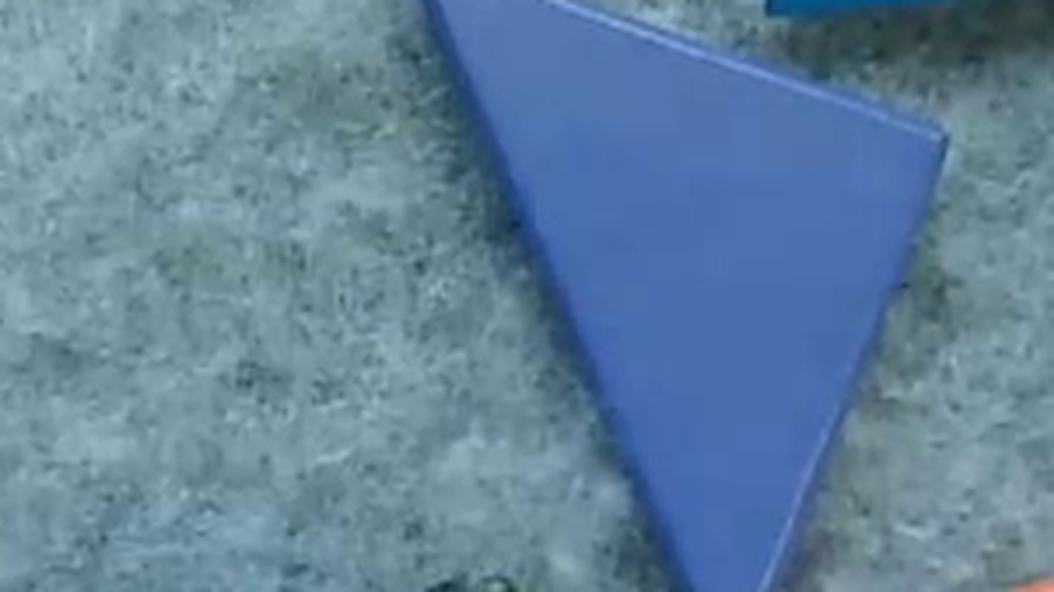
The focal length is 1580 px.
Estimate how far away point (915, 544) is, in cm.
13.3
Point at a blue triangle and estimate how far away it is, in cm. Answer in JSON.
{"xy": [723, 211], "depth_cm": 12.6}
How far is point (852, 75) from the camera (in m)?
0.14
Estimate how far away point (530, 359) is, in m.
0.14
